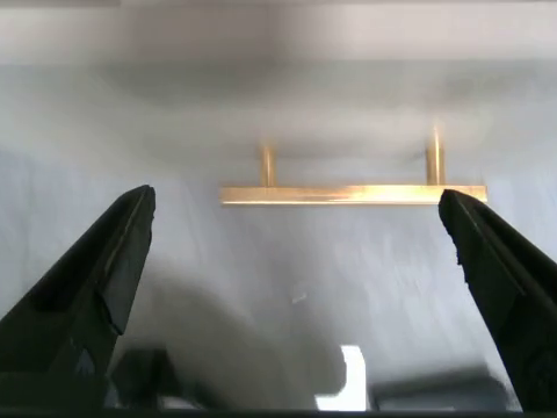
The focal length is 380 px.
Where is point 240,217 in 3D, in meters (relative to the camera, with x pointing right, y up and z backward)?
(-0.029, -0.007, -0.289)

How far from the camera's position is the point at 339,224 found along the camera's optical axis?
0.296 m

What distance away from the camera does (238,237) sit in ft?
0.952

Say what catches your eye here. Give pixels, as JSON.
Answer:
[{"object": "handle", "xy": [354, 194]}]

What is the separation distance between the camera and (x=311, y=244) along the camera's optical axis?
294 millimetres

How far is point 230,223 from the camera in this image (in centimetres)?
29.0

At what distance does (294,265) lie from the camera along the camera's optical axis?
292mm

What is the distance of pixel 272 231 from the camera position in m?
0.289

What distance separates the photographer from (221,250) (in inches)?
11.55

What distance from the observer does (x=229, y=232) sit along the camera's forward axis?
29.1 centimetres
